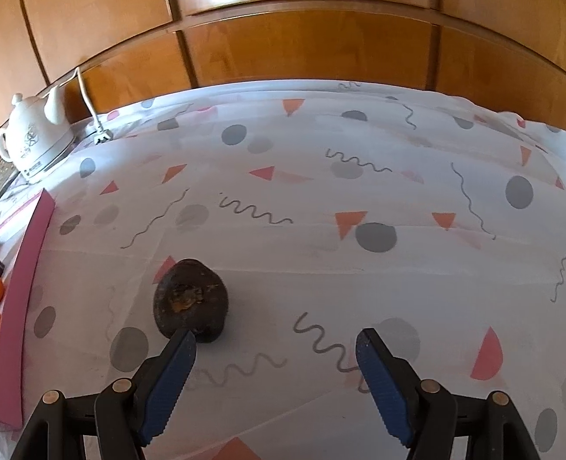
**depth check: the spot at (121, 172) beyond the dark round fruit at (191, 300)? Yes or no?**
yes

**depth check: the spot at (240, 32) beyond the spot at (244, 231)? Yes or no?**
yes

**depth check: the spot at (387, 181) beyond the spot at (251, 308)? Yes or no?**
yes

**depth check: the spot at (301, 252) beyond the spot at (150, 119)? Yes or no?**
no

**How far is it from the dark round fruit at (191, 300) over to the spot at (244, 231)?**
0.077 m

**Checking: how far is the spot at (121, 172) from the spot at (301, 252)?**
0.251 m

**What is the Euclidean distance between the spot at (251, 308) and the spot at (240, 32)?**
0.389 m

